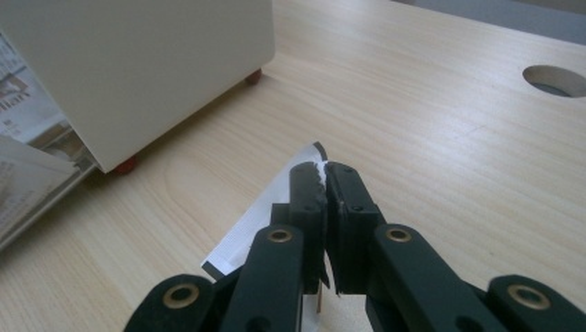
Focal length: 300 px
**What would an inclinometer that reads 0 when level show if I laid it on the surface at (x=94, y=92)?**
89°.

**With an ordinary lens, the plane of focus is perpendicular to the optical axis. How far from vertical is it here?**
49°.

